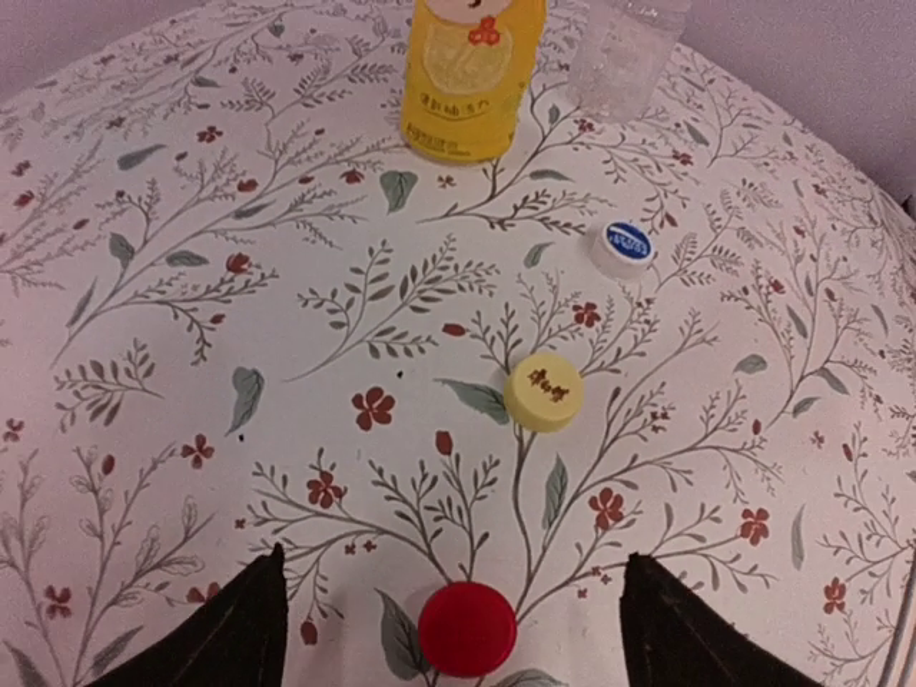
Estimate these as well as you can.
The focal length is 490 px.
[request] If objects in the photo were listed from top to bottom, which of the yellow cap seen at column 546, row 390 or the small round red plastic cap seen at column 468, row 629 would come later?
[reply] The small round red plastic cap
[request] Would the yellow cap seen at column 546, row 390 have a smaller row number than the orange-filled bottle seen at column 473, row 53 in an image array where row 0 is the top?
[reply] No
